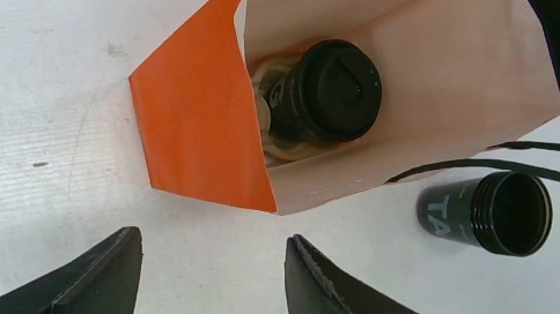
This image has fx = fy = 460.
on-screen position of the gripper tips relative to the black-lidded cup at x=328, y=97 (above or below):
below
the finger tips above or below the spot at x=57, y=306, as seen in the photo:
above
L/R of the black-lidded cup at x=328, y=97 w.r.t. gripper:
right
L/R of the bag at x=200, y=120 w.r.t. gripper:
left
